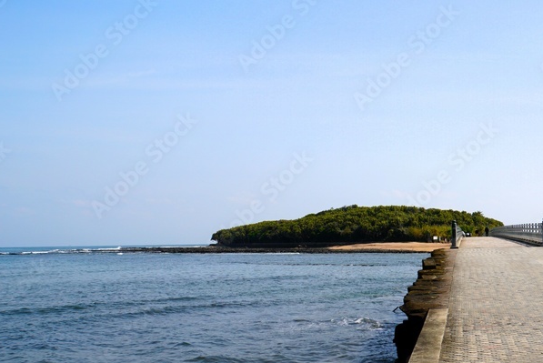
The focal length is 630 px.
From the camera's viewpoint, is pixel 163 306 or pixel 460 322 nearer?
pixel 460 322

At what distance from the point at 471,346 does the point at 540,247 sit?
20288 millimetres

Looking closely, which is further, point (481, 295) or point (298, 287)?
point (298, 287)

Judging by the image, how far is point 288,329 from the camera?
15891mm

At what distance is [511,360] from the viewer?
592 cm

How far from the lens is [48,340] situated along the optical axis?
15.9 meters

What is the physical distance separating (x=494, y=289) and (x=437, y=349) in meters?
5.49

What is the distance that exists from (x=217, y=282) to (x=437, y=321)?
26021 millimetres

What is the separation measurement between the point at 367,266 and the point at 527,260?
29.0 meters

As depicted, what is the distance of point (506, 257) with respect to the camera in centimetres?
1970

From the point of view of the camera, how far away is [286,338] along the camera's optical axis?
1450 centimetres

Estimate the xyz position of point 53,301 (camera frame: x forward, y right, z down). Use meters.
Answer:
(25.81, -8.52, 4.77)

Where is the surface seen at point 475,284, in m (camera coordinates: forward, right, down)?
(12.42, 4.16, 2.11)

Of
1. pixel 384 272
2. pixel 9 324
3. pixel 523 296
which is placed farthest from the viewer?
pixel 384 272

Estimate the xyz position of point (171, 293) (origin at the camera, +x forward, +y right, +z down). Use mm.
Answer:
(27959, -4304, 4904)

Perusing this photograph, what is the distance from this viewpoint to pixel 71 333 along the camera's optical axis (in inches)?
671

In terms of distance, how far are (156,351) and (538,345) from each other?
9.01 m

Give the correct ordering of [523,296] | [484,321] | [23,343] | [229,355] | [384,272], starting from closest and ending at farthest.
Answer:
[484,321], [523,296], [229,355], [23,343], [384,272]

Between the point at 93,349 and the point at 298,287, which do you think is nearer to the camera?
the point at 93,349

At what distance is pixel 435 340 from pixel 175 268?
4541 centimetres

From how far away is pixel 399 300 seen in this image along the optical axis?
22417 millimetres

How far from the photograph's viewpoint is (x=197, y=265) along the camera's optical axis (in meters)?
57.7

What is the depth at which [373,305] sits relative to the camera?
21004 millimetres
